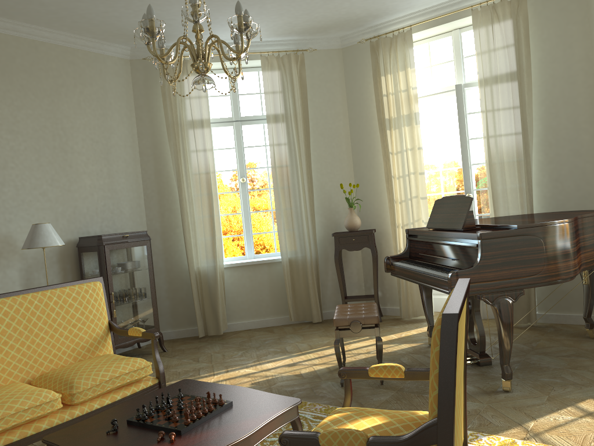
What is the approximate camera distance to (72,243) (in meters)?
5.59

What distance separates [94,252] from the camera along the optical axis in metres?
5.35

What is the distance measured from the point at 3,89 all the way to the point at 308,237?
145 inches

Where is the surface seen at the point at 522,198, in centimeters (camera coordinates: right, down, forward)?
(236, -25, 537)

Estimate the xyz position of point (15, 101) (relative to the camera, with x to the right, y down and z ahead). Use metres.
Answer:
(-2.85, -1.23, 5.22)

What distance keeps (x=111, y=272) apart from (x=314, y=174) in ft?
9.13

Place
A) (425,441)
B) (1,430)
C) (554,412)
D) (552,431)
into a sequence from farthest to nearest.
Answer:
1. (554,412)
2. (552,431)
3. (1,430)
4. (425,441)

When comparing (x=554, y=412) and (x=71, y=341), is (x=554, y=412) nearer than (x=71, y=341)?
Yes

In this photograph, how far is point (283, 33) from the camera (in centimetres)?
627

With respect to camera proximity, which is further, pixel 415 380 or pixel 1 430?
pixel 1 430

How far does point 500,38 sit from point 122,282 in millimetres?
4727

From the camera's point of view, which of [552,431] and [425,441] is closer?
[425,441]

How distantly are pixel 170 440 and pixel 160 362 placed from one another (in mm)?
1327

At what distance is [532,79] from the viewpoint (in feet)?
17.6

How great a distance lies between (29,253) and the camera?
206 inches

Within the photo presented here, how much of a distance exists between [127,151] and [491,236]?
14.5 feet

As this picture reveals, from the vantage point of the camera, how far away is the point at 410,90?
605 cm

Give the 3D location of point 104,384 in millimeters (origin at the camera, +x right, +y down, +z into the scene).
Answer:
(-1167, 974, 3114)

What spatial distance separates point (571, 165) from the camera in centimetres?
522

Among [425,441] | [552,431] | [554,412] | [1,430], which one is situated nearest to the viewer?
[425,441]

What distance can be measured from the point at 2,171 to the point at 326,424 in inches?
176

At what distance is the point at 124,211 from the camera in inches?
242

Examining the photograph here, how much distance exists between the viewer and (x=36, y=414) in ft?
9.13
